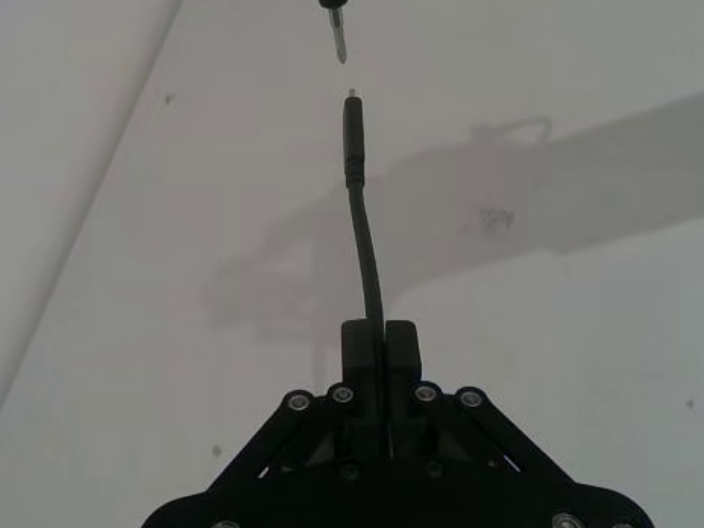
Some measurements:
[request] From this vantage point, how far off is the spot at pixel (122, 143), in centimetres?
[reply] Approximately 48 centimetres.
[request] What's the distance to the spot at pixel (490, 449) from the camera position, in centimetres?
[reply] Estimated at 13 centimetres.
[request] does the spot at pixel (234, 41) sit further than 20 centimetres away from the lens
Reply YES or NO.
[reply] YES
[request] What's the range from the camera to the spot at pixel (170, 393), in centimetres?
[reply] 33 centimetres or so.
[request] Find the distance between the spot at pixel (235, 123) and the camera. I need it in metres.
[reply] Its depth is about 0.43 metres.
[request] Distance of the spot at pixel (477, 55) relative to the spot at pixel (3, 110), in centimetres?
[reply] approx 35 centimetres
